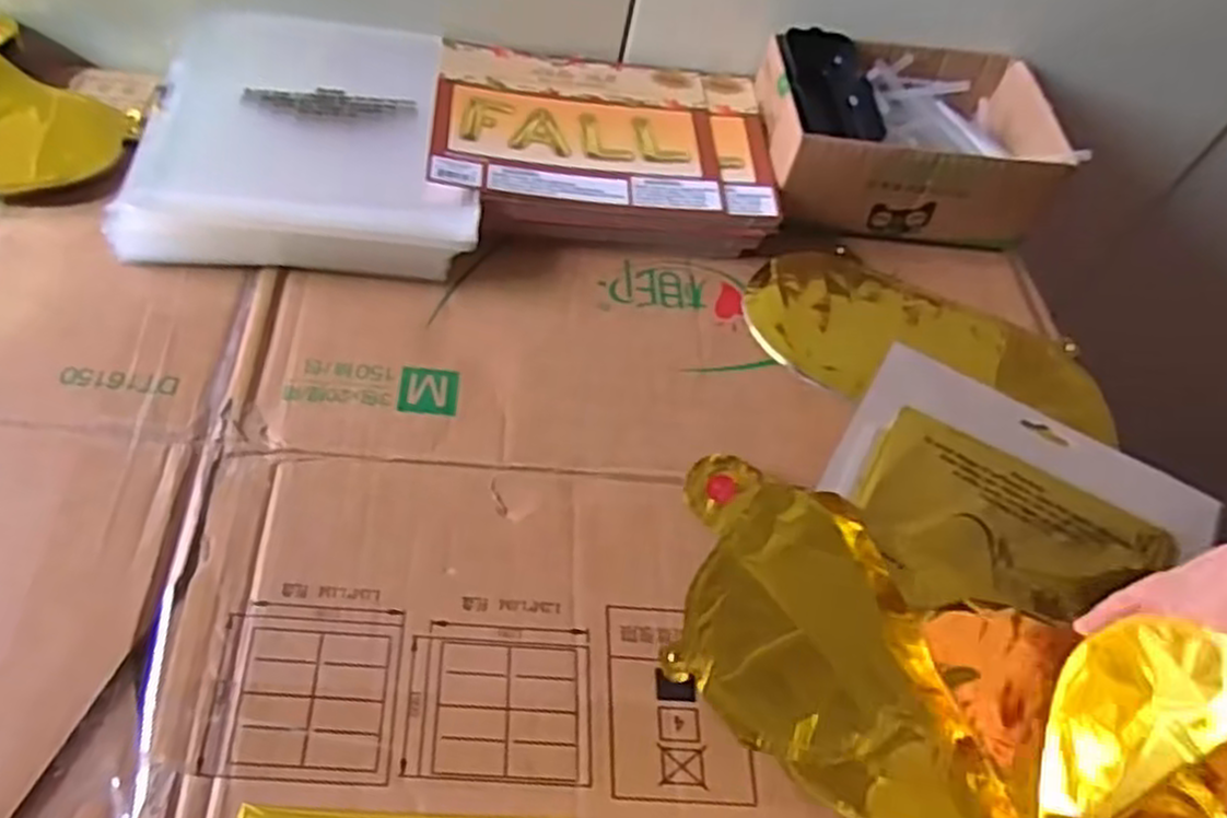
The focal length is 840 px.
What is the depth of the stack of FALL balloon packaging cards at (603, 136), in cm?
58.1
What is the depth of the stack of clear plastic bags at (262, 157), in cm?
55.9
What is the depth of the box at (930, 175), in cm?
58.2
